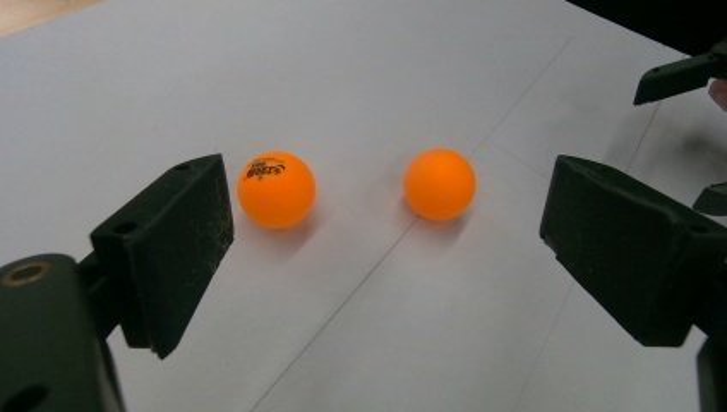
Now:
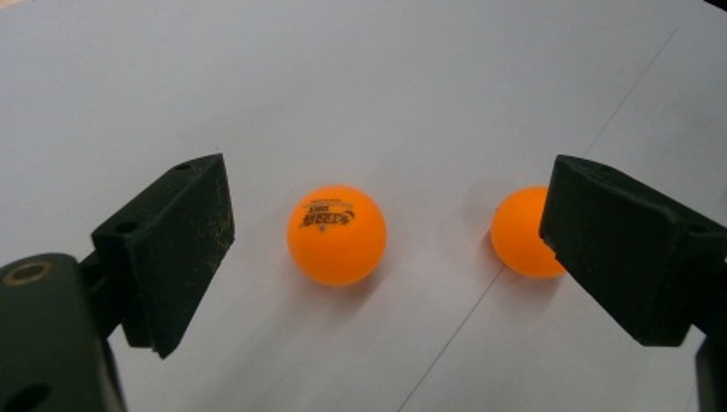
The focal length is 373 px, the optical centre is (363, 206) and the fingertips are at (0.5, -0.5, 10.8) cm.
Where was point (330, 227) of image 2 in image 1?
[266, 177]
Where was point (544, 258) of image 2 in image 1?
[449, 204]
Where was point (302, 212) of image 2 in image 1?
[247, 168]
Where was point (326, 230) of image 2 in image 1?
[263, 179]
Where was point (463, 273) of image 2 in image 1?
[384, 221]
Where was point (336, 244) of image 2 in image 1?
[271, 190]
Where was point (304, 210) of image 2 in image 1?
[248, 167]
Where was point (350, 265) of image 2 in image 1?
[285, 211]
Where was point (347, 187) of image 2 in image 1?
[285, 153]
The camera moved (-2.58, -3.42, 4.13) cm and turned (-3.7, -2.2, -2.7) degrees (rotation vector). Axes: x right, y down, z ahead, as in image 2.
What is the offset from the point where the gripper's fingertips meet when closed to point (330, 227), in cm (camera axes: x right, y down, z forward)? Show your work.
Match in image 1: (266, 177)
Lens distortion: small
Without the rotation = (266, 177) rotated by (3.7, 2.2, 2.7) degrees = (283, 149)
Parallax in y = 149 − 227 = -78 px
Pixels from centre = 149 − 206 = -57 px
Depth = (focal length × move down − pixels from centre × move ahead) / parallax = (373 × (-3.42) − (-57) × 4.13) / (-78) = (-1275.66 − (-235.41)) / (-78) = -1040.25 / (-78) = 13.3 cm
Right of the camera = (x − centre x) × depth / focal length = (330 − 363) × 13.3 / 373 = -1.2 cm
Down from the camera = (y − centre y) × depth / focal length = (227 − 206) × 13.3 / 373 = 0.7 cm
Offset = (right, down, depth) − fingertips = (-1.2, 0.7, 13.3) − (0.5, -0.5, 10.8) = (-1.7, 1.2, 2.5) cm
Would the fingertips close on that exact spot? no
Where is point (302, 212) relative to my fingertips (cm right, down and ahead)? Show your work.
Match in image 1: (247, 168)
Lens distortion: small
Without the rotation = (247, 168) rotated by (3.7, 2.2, 2.7) degrees = (264, 139)
Parallax in y = 139 − 212 = -73 px
Pixels from centre = 139 − 206 = -67 px
Depth = (focal length × move down − pixels from centre × move ahead) / parallax = (373 × (-3.42) − (-67) × 4.13) / (-73) = (-1275.66 − (-276.71)) / (-73) = -998.95 / (-73) = 13.7 cm
Right of the camera = (x − centre x) × depth / focal length = (302 − 363) × 13.7 / 373 = -2.2 cm
Down from the camera = (y − centre y) × depth / focal length = (212 − 206) × 13.7 / 373 = 0.2 cm
Offset = (right, down, depth) − fingertips = (-2.2, 0.2, 13.7) − (0.5, -0.5, 10.8) = (-2.7, 0.7, 2.9) cm
Would the fingertips close on that exact spot? no
